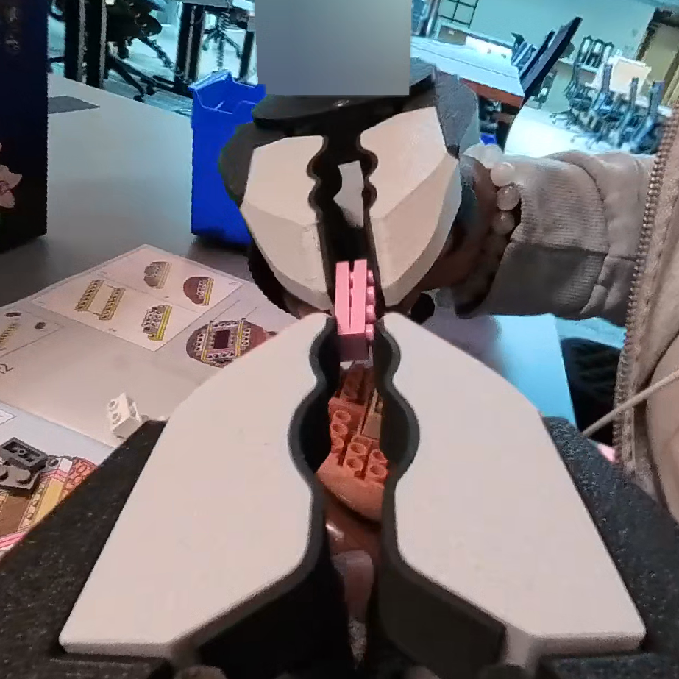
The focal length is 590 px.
### depth from camera for the point at (93, 466)
Approximately 224 mm

### How far off is the point at (429, 635) from whoever took this picture?
Approximately 69 mm

### Okay, how far behind the point at (624, 171) does the point at (443, 330) sit?
Approximately 115 mm

### Of the point at (532, 435) and the point at (221, 636), which one is farther from the camera?
The point at (532, 435)

### I want to know how far the point at (62, 619) is from the camera.
Approximately 66 mm

### What's the length of the vector from the point at (62, 619) to the point at (532, 435)?
Approximately 68 mm

